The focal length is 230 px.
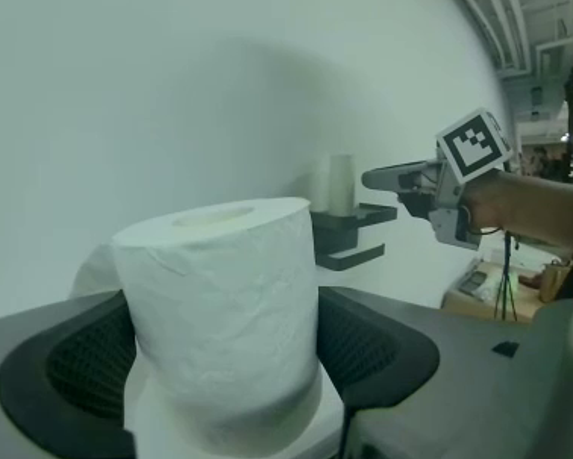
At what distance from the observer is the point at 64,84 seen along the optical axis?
158mm

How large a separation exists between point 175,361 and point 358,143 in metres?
0.51

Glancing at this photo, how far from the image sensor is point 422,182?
0.30 metres

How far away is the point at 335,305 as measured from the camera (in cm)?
8.0

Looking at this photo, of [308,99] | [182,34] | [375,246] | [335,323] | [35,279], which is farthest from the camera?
[375,246]

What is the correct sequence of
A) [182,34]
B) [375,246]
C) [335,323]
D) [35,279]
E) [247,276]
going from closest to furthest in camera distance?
1. [247,276]
2. [335,323]
3. [35,279]
4. [182,34]
5. [375,246]

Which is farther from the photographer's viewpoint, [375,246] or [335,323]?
[375,246]

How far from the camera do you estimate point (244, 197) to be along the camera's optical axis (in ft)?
1.13

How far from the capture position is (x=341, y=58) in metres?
0.41

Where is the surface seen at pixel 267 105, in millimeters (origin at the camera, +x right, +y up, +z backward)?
(-23, 199, -335)

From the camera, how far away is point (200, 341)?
0.07m

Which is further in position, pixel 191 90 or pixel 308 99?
pixel 308 99

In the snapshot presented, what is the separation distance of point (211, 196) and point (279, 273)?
27.3cm

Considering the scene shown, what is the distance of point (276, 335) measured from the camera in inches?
2.76

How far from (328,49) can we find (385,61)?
0.753 feet

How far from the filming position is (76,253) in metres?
0.22

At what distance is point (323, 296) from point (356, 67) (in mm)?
547

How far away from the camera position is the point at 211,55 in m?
0.26

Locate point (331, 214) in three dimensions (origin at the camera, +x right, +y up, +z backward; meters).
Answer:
(0.079, 0.026, -0.412)

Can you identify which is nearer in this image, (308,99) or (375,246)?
(308,99)

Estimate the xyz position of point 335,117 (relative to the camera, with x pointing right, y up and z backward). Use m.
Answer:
(0.106, 0.216, -0.426)

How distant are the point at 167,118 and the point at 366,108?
430 millimetres

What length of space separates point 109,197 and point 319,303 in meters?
0.28
